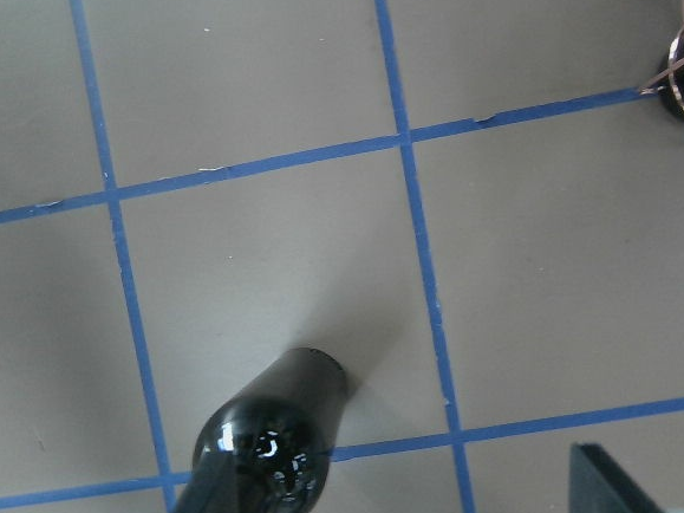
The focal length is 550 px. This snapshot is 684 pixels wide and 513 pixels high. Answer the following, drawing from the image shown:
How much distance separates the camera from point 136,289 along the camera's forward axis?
45.3 centimetres

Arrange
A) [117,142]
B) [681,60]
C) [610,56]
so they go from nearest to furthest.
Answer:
1. [681,60]
2. [610,56]
3. [117,142]

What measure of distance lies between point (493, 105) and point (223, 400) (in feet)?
1.039

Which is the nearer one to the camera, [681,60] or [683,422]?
[681,60]

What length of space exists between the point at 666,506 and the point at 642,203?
0.235m

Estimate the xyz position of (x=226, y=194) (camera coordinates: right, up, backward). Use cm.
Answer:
(-9.3, 5.0, -44.1)

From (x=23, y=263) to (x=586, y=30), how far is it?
487mm

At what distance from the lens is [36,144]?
45.7cm

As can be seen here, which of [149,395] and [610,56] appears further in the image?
[149,395]

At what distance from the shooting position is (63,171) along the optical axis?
17.94 inches

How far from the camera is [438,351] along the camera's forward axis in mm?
427

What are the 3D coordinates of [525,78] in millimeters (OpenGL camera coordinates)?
(139, 135, -409)

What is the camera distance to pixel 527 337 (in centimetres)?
41.8

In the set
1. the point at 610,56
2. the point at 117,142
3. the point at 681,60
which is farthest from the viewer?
the point at 117,142

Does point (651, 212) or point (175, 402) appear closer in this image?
point (651, 212)

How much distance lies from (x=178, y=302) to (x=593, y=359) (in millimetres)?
331

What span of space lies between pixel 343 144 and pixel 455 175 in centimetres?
9.1

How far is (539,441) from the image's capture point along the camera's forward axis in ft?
1.382

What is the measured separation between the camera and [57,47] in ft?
1.479

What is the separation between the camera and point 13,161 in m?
0.460

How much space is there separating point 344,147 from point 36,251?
271mm

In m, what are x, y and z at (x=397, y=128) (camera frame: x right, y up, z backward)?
(0.043, 0.100, -0.422)

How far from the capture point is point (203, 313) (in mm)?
448
